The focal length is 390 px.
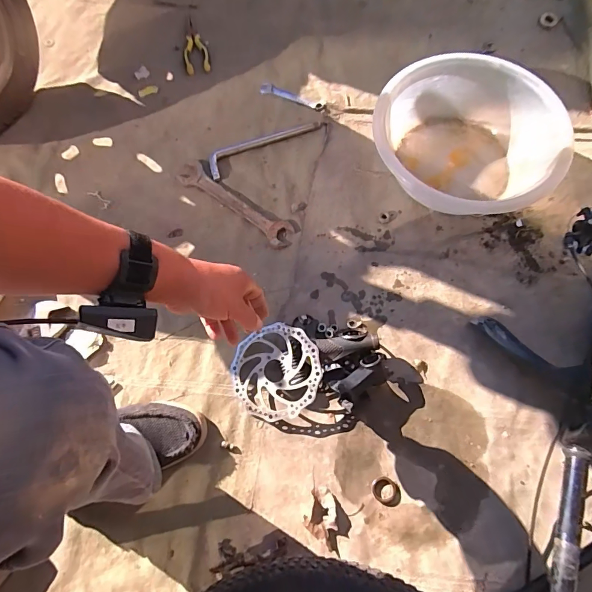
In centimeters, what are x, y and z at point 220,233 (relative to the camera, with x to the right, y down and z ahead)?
(-14.6, -12.2, 75.5)

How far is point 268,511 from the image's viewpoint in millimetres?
586

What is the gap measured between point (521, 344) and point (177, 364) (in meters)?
0.577

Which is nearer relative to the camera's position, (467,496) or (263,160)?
(467,496)

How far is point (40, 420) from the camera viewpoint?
8.06 inches

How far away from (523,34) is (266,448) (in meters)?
1.024

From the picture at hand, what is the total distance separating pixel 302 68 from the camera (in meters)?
0.873

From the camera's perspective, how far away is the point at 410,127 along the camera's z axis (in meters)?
0.805

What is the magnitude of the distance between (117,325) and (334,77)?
0.791 metres

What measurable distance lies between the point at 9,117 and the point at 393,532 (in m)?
1.040

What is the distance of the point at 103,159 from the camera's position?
0.811 metres

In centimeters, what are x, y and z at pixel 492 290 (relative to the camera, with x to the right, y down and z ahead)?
(35.2, -0.9, 69.9)

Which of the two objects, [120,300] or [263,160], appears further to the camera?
[263,160]

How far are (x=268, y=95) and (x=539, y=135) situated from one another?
54.4 cm

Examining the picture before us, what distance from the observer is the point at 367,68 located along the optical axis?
0.896 metres

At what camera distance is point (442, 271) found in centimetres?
71.4

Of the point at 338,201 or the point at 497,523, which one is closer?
the point at 497,523

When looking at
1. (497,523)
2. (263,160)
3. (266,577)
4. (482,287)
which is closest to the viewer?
(266,577)

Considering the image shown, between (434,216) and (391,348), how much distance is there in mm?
274

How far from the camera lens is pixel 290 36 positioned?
0.893m

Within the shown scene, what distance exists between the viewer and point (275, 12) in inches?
36.41

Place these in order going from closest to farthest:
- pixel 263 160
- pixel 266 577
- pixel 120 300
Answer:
pixel 120 300, pixel 266 577, pixel 263 160

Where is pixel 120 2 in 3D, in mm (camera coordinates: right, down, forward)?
(-428, -715, 953)
